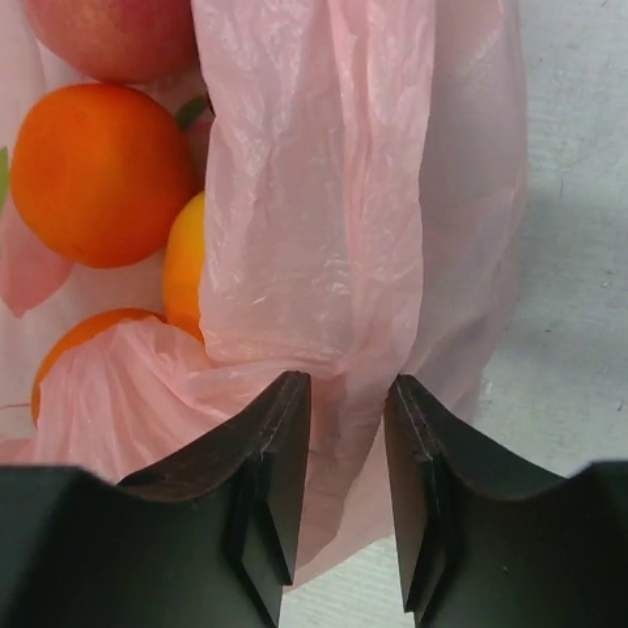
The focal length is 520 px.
Could a parallel gripper set to 93 mm close around the orange located at (102,169)? Return JSON.
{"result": true}
What's the distance to the orange located at (102,169) from the camera position, in millimetres? Return JSON.
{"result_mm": 188}
The fruit located at (117,39) vs the pink plastic bag, which is nearer the lens? Return JSON.
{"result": "pink plastic bag"}
